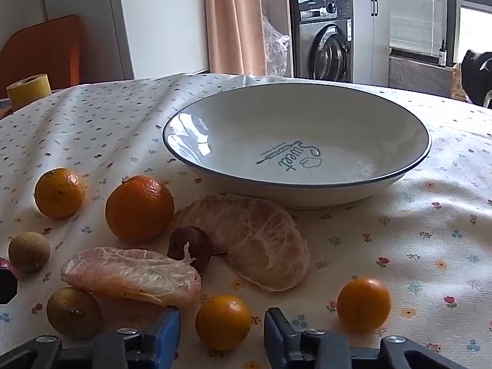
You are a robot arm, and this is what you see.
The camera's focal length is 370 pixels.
Question: Does the yellow tape roll need to be pushed right or left to be horizontally centred in the photo?
Answer: Right

Question: Is the small orange at (222, 321) too wide for fingers limited to a 5 cm opening?
Answer: No

Question: Where is the yellow tape roll relative to the small orange at (222, 321) in the image, left or right?
Answer: Left

Question: The yellow tape roll: which way does the white plate at (191, 122) have to move to get there, right or left?
Answer: Left

